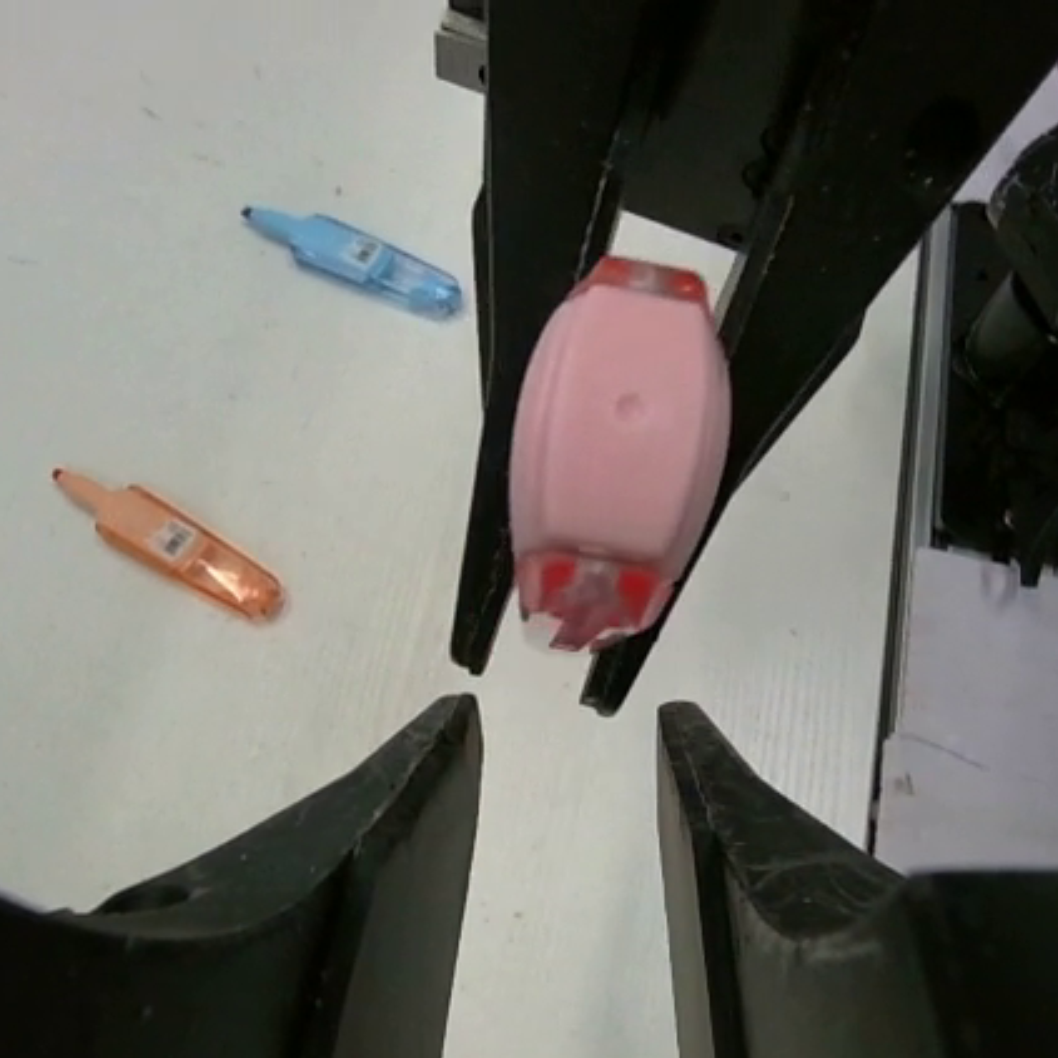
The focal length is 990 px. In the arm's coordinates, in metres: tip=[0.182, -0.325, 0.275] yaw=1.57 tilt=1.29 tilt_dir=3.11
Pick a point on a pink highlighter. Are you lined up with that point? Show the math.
Pink highlighter: at (623, 427)
Where the gripper would land if it went straight down: (565, 721)
Gap right in the picture ≈ 0.000 m
Gap up in the picture ≈ -0.006 m (measured parallel to the ground, though from here the point appears above the landing spot)
Picture right, in the arm's axes = (cos(yaw), sin(yaw)) = (cos(1.57), sin(1.57)) = (0.001, 1.000)
Picture up, in the arm's axes = (-sin(yaw), cos(yaw)) = (-1.000, 0.001)
Move = gap right × picture right + gap up × picture up = 0.000 × (0.001, 1.000) + (-0.006) × (-1.000, 0.001) = (0.006, 0.000) m
New position = tip + move = (0.182, -0.325) + (0.006, 0.000) = (0.188, -0.325) m
Distance to move = √(0.006² + 0.000²) = 0.006 m
Lined up (within 0.02 m)? 0.006 < 0.02, so yes
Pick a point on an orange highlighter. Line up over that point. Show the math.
Orange highlighter: at (154, 532)
Where the gripper would land if it went straight down: (565, 721)
Gap right in the picture ≈ -0.165 m
Gap up in the picture ≈ 0.149 m
Picture right, in the arm's axes = (cos(yaw), sin(yaw)) = (cos(1.57), sin(1.57)) = (0.001, 1.000)
Picture up, in the arm's axes = (-sin(yaw), cos(yaw)) = (-1.000, 0.001)
Move = gap right × picture right + gap up × picture up = -0.165 × (0.001, 1.000) + 0.149 × (-1.000, 0.001) = (-0.149, -0.165) m
New position = tip + move = (0.182, -0.325) + (-0.149, -0.165) = (0.033, -0.490) m
Distance to move = √((-0.149)² + (-0.165)²) = 0.222 m
Lined up already (within 0.02 m)? 0.222 ≥ 0.02, so no
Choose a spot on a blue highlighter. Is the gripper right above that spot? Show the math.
Blue highlighter: at (332, 249)
Where the gripper would land if it went straight down: (565, 721)
Gap right in the picture ≈ -0.106 m
Gap up in the picture ≈ 0.300 m
Picture right, in the arm's axes = (cos(yaw), sin(yaw)) = (cos(1.57), sin(1.57)) = (0.001, 1.000)
Picture up, in the arm's axes = (-sin(yaw), cos(yaw)) = (-1.000, 0.001)
Move = gap right × picture right + gap up × picture up = -0.106 × (0.001, 1.000) + 0.300 × (-1.000, 0.001) = (-0.300, -0.106) m
New position = tip + move = (0.182, -0.325) + (-0.300, -0.106) = (-0.118, -0.431) m
Distance to move = √((-0.300)² + (-0.106)²) = 0.318 m
Lined up (within 0.02 m)? 0.318 ≥ 0.02, so no
